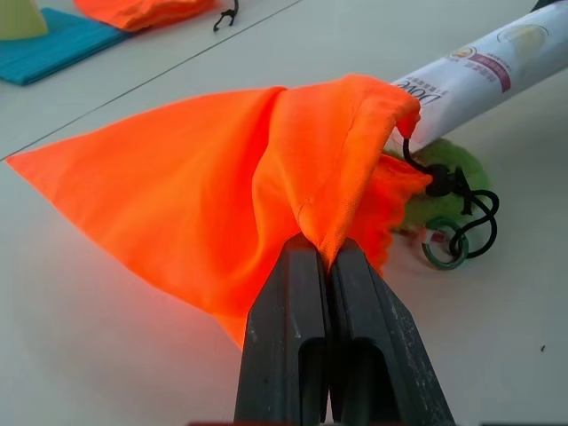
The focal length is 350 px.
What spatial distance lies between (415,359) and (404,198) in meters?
0.089

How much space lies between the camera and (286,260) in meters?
0.079

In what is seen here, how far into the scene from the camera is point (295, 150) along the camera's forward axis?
113 millimetres

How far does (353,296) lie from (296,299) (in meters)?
0.011

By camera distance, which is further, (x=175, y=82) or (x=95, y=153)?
(x=175, y=82)

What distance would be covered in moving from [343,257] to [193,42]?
36.3 centimetres

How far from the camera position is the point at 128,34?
0.392 meters

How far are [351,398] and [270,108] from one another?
110 millimetres

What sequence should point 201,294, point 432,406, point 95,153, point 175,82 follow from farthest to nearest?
point 175,82
point 95,153
point 201,294
point 432,406

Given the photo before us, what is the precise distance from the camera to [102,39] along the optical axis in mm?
371

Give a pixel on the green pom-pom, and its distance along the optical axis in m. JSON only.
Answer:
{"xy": [465, 161], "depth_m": 0.176}

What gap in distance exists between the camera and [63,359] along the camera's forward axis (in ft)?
0.505

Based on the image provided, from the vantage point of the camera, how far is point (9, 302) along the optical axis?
0.564 ft

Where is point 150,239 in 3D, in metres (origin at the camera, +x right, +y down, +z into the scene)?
(-0.054, 0.010, 0.143)

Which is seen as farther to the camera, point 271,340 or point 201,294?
point 201,294

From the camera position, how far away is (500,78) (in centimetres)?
17.1

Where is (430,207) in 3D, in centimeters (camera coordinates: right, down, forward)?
(7.1, -0.4, 16.8)

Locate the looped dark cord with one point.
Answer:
(495, 208)

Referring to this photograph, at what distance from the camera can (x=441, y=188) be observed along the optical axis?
0.160m
